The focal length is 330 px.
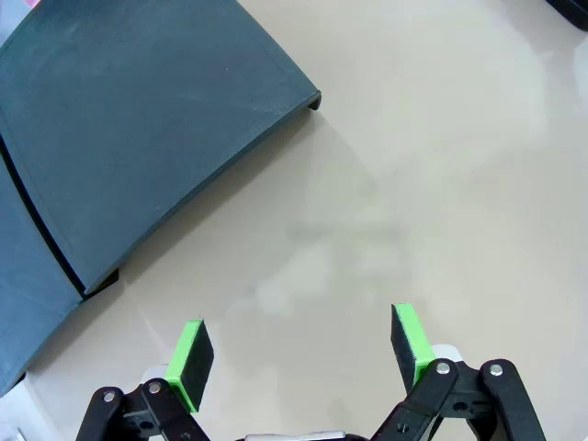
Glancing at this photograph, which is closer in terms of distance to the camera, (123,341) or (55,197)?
(55,197)

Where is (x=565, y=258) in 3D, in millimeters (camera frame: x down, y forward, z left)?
(27, 209, -221)

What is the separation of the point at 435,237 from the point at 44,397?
0.451 meters

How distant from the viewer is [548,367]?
202 millimetres

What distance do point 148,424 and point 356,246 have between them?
0.185 metres

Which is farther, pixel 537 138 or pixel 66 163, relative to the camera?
pixel 537 138

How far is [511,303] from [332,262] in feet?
0.478

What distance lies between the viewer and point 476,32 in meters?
0.239

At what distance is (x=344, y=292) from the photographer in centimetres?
23.8

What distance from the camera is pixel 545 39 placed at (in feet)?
0.741

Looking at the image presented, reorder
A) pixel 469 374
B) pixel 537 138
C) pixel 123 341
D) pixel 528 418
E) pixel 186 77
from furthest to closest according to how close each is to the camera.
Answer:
1. pixel 123 341
2. pixel 537 138
3. pixel 186 77
4. pixel 469 374
5. pixel 528 418

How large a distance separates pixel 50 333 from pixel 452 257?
0.327 m

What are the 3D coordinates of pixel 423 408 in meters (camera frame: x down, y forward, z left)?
(0.048, 0.075, -0.034)

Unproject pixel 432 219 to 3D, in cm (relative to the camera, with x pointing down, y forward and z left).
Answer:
(-0.5, 23.3, -10.0)

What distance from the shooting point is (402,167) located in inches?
9.45

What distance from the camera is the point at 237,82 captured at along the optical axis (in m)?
0.193

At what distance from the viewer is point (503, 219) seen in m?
0.223

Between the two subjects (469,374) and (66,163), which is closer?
(469,374)

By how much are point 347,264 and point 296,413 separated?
12.6 cm

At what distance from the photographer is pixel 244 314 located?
0.816ft

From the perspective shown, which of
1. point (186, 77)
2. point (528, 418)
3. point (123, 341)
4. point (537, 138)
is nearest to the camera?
point (528, 418)

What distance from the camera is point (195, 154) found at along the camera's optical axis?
19.7cm

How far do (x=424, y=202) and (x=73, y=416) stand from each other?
415 millimetres
